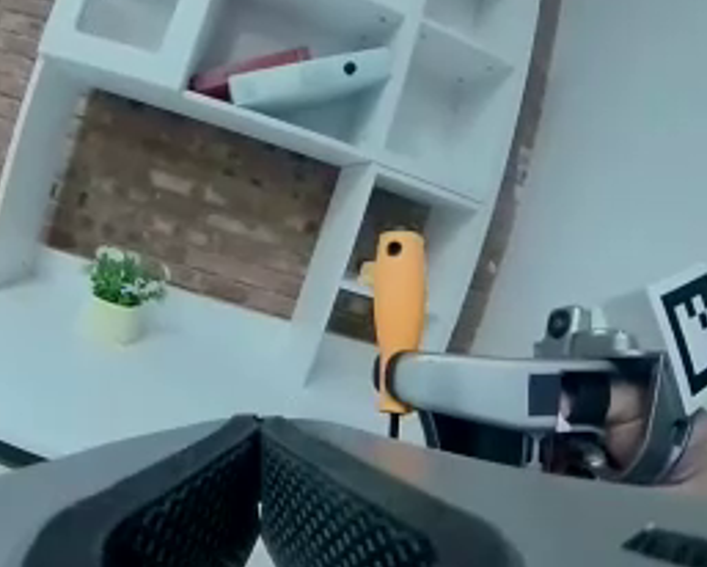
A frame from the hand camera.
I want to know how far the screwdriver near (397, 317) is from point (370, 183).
65.0 cm.
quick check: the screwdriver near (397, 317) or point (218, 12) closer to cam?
The screwdriver near (397, 317).
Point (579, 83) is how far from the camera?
115.1 cm.
